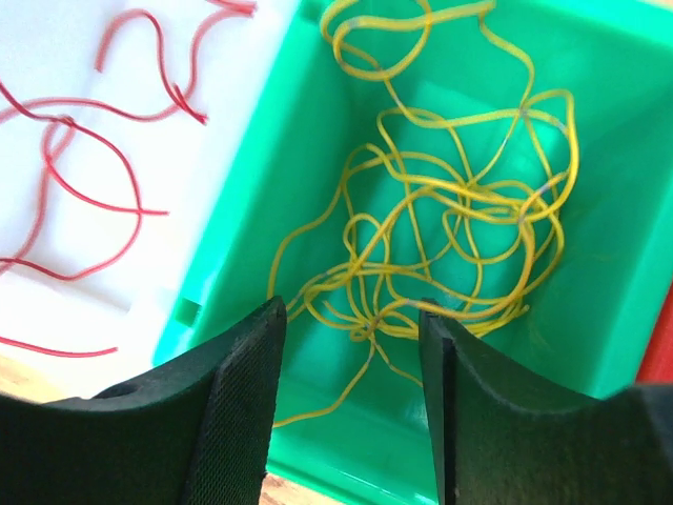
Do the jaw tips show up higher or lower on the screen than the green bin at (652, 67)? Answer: lower
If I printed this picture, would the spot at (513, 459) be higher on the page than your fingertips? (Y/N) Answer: N
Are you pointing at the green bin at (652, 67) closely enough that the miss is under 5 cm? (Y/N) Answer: N
